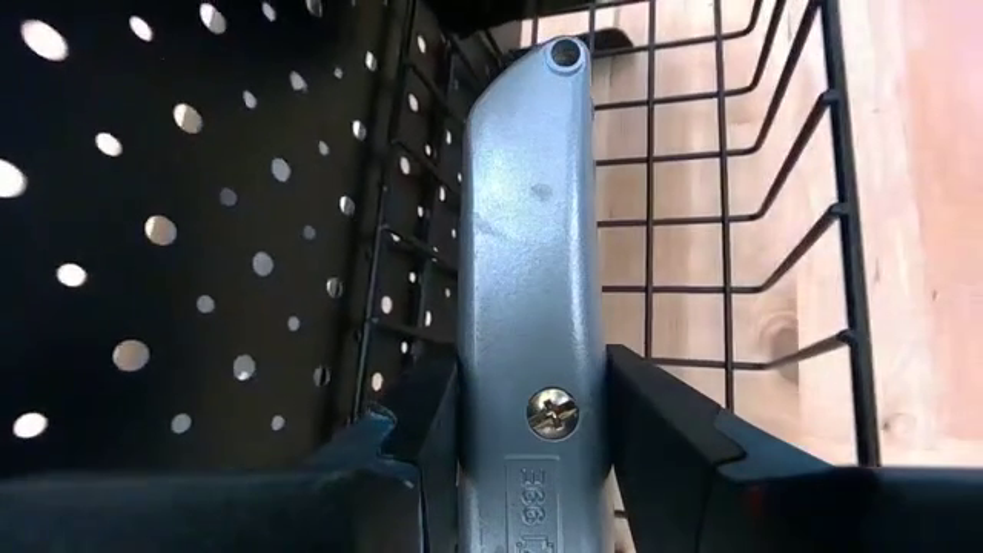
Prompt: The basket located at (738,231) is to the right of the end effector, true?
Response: Yes.

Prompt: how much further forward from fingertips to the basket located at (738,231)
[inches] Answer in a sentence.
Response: Measured along the approach axis, the fingertips are short of the basket located at (738,231) by 5.0 inches.

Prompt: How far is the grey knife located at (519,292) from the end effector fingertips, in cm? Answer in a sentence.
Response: The grey knife located at (519,292) lies roughly 3.5 centimetres from the fingertips.

